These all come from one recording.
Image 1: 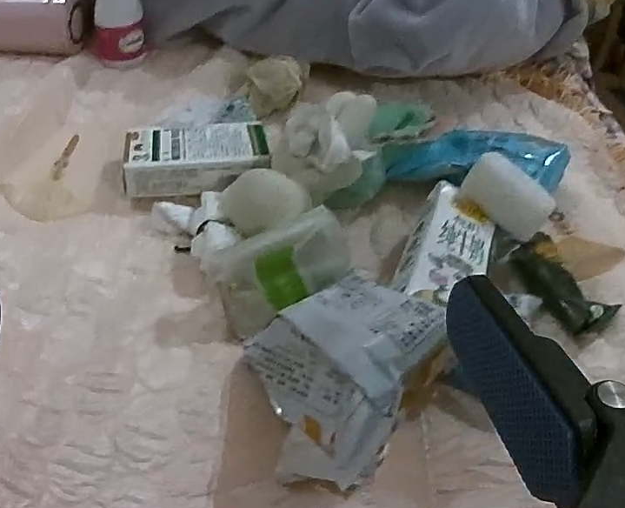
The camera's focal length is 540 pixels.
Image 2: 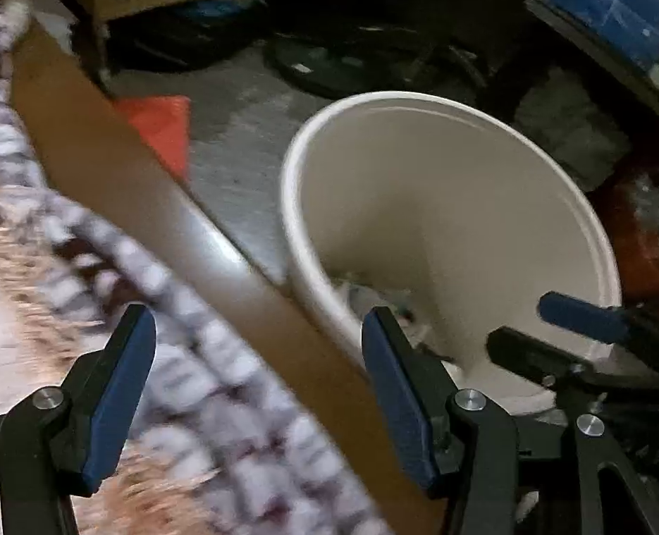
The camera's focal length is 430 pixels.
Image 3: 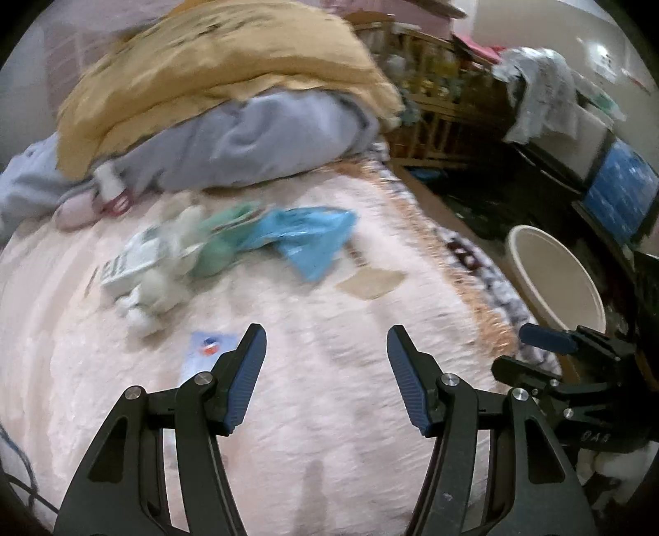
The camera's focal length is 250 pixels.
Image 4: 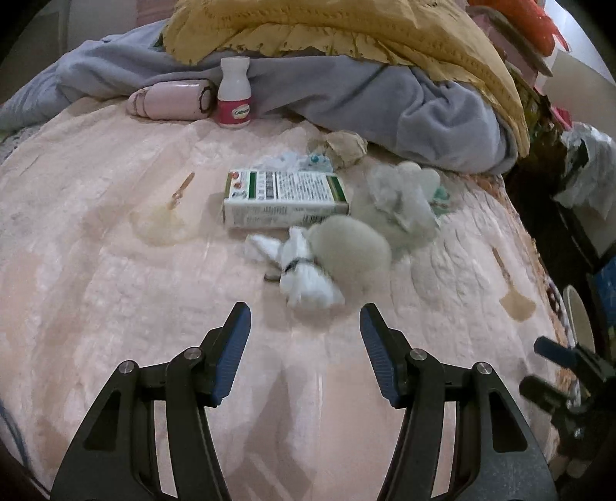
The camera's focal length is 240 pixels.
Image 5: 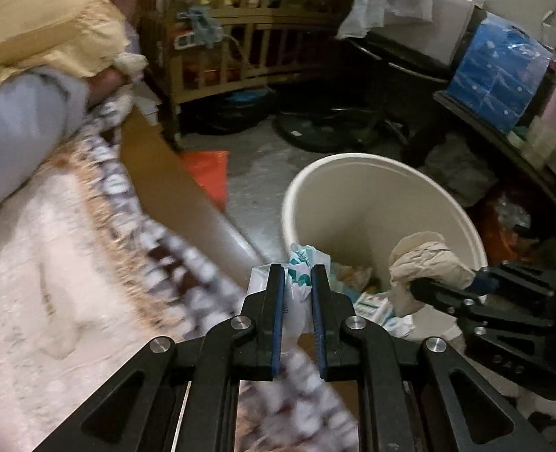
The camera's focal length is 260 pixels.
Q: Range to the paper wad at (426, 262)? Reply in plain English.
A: In this image, the depth of the paper wad at (426, 262) is roughly 6.3 inches.
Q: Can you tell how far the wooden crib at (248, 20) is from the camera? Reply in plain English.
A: The distance from the camera to the wooden crib at (248, 20) is 28.6 inches.
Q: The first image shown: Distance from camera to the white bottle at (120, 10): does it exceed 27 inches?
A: No
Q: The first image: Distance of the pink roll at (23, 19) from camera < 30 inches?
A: Yes
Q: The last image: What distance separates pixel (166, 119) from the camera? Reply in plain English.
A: Pixel (166, 119) sits 35.5 inches from the camera.
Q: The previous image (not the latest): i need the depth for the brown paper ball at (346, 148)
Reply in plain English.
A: The distance from the camera to the brown paper ball at (346, 148) is 9.5 inches.
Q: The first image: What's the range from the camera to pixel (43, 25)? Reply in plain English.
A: Along the camera's viewing axis, pixel (43, 25) is 17.5 inches out.
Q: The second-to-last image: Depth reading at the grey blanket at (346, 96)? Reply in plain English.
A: By my estimate, the grey blanket at (346, 96) is 10.2 inches from the camera.
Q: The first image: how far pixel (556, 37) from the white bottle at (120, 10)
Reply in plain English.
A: The white bottle at (120, 10) lies at a distance from pixel (556, 37) of about 17.4 inches.
